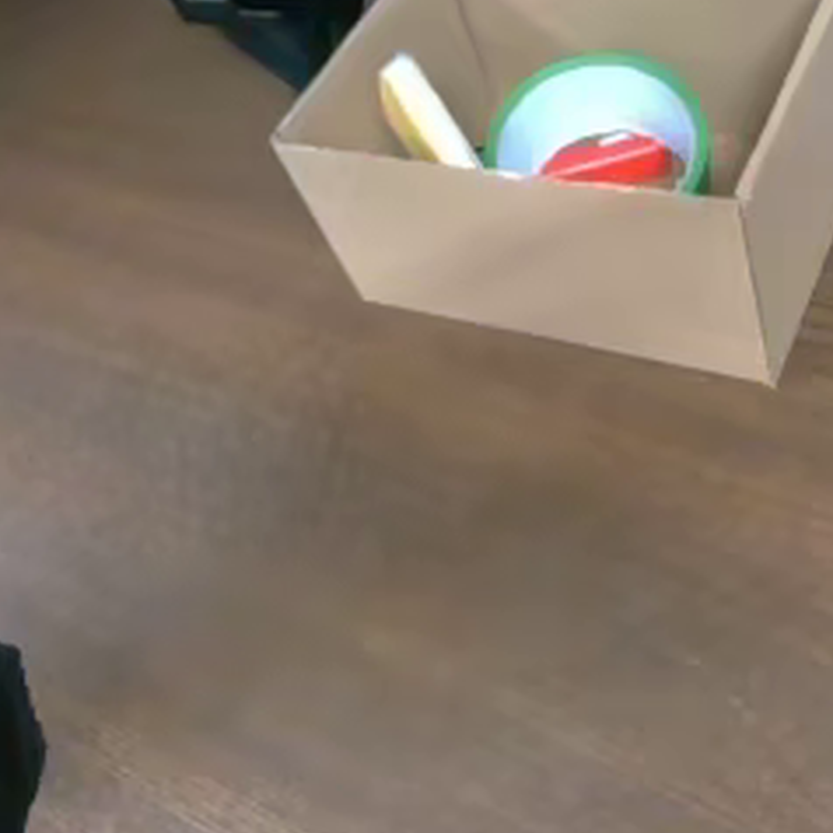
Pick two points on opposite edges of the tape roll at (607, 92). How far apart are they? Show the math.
Actual size ≈ 8.5 cm
Opposite edges: (502, 106), (708, 127)
Size in pixels = √((708 - 502)² + (127 - 106)²) = 207 px
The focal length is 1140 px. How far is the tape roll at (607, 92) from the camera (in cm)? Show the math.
Depth = focal length × actual size / size in pixels = 1140 × 8.5 / 207 = 46.8 cm
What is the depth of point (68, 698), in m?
0.412
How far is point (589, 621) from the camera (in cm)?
38.4
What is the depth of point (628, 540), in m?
0.401
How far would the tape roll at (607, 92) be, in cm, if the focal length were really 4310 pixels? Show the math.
Depth = focal length × actual size / size in pixels = 4310 × 8.5 / 207 = 177.0 cm
